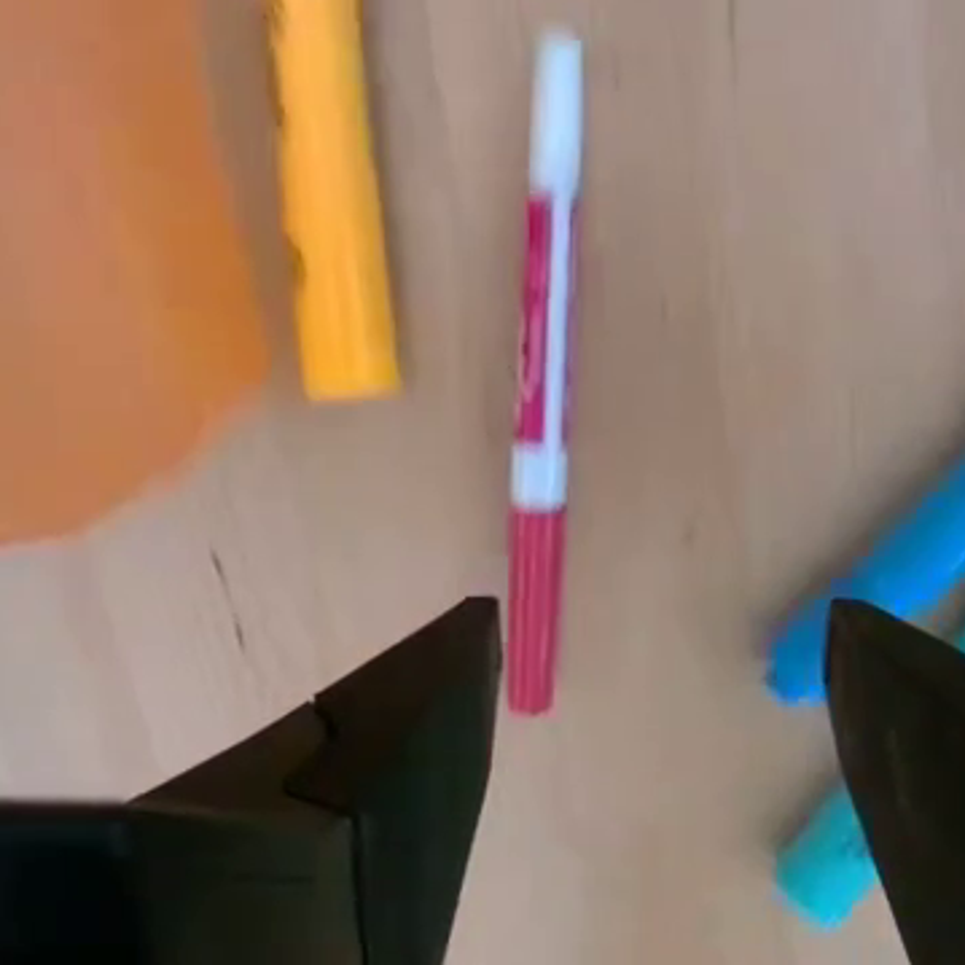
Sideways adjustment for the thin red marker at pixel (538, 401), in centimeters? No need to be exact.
left by 2
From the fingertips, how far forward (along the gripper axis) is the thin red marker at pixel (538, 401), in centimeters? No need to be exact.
7
